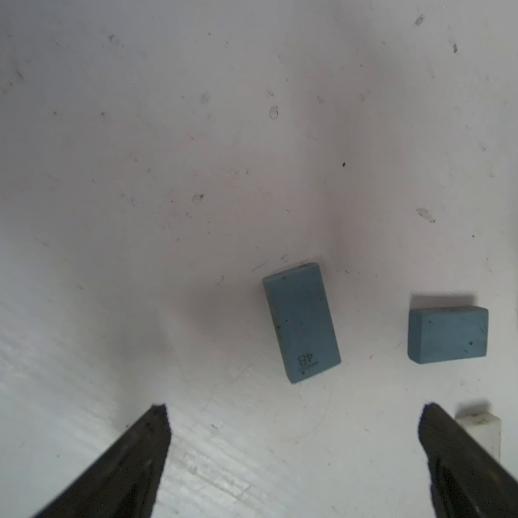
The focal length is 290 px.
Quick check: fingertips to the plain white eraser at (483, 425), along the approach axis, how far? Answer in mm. 40 mm
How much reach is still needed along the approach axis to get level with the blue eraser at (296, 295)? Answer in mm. 40 mm
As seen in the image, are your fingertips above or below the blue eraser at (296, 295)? Below
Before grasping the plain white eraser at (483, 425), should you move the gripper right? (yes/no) Yes
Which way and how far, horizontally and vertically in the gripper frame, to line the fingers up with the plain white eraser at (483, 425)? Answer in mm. 106 mm to the right / 63 mm down
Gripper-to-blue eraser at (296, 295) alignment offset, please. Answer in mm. 3 mm to the right / 17 mm up
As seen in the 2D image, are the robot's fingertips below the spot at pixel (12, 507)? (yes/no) No
